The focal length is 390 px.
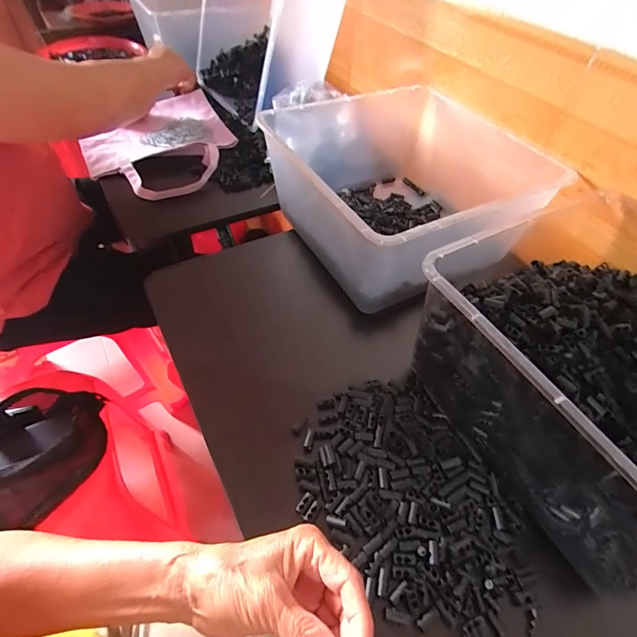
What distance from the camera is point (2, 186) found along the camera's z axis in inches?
22.81

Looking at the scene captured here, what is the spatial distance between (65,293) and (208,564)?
630mm

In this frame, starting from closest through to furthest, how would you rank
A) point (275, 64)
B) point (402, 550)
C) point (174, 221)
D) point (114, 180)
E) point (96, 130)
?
point (402, 550)
point (96, 130)
point (114, 180)
point (174, 221)
point (275, 64)

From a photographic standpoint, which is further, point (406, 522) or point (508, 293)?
point (508, 293)

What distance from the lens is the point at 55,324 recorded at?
0.739 metres

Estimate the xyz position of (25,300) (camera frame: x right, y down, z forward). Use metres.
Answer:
(-0.503, -0.030, 0.663)

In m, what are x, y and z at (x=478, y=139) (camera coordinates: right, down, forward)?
(0.224, -0.251, 0.542)

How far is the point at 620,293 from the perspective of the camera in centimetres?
39.1

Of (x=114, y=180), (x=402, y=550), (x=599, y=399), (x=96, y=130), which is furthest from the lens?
(x=114, y=180)

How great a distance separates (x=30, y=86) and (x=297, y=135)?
37.3 cm

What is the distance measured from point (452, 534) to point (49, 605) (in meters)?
0.302

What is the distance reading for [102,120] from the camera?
23.31 inches

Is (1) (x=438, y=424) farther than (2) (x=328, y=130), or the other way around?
(2) (x=328, y=130)

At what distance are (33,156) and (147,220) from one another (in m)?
0.181

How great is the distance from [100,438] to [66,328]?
25.0cm

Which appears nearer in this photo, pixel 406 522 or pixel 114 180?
pixel 406 522

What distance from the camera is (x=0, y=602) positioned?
0.259m

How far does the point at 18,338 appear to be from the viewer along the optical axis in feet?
2.409

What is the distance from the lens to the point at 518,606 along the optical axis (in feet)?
1.000

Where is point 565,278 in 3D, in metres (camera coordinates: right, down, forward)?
(0.257, -0.042, 0.401)

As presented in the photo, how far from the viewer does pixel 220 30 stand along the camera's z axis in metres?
0.902

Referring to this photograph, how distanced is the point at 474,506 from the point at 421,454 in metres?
0.060

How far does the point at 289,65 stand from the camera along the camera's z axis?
2.726ft
